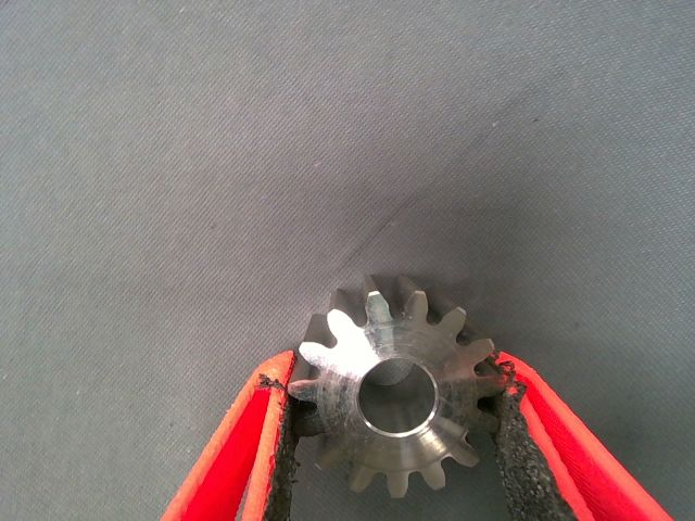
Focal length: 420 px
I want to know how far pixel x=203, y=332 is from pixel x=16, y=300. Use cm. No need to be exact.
Close to 5 centimeters.

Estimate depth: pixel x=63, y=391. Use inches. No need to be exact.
Roughly 4 inches.

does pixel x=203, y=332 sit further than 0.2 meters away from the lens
no

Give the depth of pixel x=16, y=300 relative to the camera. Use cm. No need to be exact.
The camera is 10 centimeters from pixel x=16, y=300.

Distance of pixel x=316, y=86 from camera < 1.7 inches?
no

